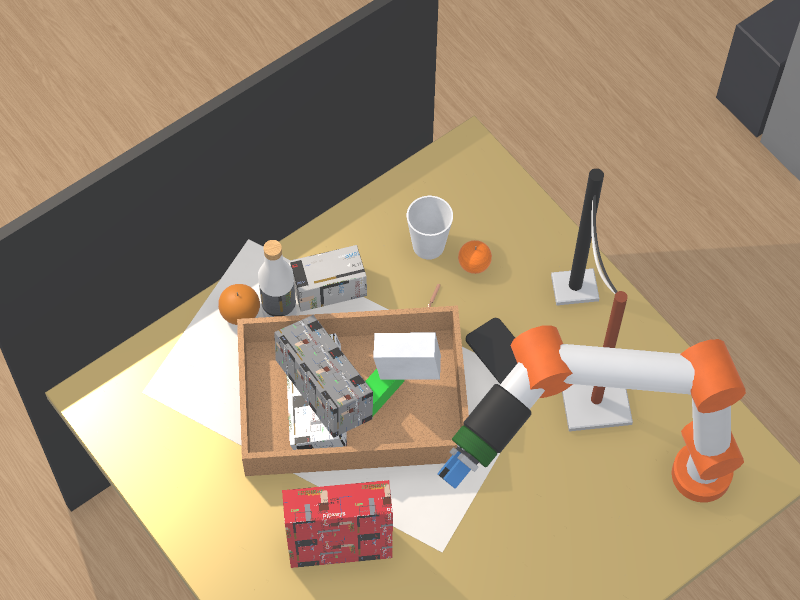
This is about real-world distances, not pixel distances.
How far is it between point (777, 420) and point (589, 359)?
143.7 cm

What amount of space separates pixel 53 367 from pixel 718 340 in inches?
51.64

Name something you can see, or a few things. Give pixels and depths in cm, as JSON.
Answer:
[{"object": "cup", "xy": [429, 225], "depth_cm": 328.1}]

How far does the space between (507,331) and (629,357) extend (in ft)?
1.708

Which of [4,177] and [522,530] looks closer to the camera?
[522,530]

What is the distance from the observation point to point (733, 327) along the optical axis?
13.555ft

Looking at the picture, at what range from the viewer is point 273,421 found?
312.1cm

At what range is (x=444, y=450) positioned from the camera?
304.1 centimetres

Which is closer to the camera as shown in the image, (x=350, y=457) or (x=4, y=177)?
(x=350, y=457)

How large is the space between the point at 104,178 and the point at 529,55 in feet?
5.622

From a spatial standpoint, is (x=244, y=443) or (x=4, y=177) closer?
(x=244, y=443)

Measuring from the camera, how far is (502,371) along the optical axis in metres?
3.163

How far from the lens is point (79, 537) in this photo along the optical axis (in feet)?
12.753

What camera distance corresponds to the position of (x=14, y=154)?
4336 millimetres

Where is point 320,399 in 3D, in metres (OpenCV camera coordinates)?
(-0.131, 0.164, 3.012)

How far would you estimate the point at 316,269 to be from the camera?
3.180m

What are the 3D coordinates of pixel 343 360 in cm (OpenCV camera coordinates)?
(-9.4, 10.1, 304.5)

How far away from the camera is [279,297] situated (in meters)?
3.111
